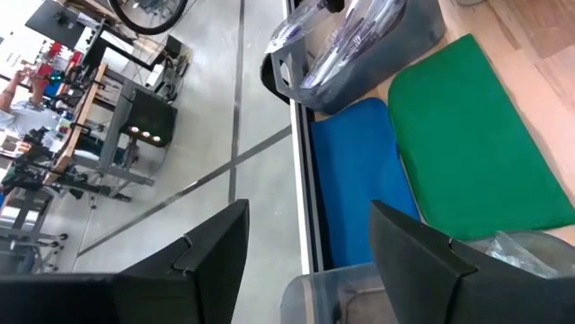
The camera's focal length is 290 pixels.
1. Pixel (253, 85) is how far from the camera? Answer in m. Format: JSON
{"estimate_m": 2.386}
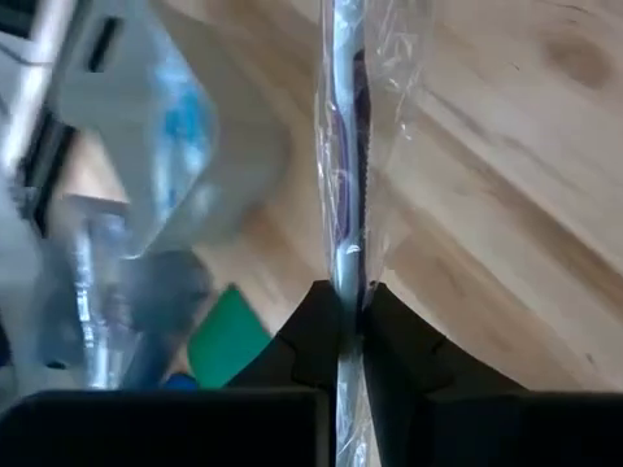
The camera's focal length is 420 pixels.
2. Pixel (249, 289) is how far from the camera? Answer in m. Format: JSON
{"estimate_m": 0.348}
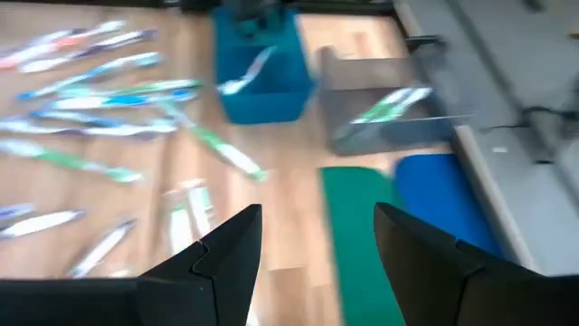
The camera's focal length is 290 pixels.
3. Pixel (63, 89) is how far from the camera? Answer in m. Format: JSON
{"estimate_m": 0.408}
